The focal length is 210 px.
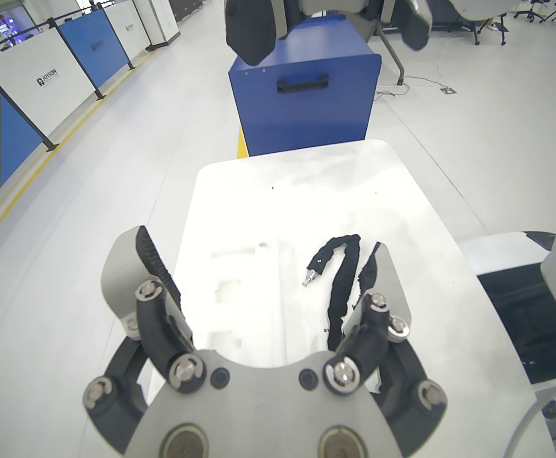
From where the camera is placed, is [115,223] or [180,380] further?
[115,223]

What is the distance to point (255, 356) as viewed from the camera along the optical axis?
0.318 m

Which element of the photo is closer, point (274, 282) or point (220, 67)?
point (274, 282)

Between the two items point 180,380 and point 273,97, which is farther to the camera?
point 273,97

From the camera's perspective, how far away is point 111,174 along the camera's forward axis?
73.39 inches

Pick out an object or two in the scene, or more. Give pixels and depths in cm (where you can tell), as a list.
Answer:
- blue cabinet (304, 104): 60.7 cm
- chain (343, 278)

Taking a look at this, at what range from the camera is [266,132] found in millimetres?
688

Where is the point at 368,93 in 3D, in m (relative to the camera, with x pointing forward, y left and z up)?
(0.568, -0.291, 0.397)

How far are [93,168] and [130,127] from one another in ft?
2.431

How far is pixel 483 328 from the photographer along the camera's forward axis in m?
0.308

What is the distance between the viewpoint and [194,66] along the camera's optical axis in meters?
3.319

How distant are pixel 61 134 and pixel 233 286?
3.854 meters

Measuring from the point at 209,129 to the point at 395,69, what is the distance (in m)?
2.229

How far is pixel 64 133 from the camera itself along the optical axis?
2678 mm

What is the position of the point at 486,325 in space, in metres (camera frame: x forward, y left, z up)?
(0.310, -0.361, -0.152)

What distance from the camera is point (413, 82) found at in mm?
2020

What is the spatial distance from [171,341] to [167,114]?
297.1 centimetres

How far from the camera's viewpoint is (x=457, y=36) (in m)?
2.706
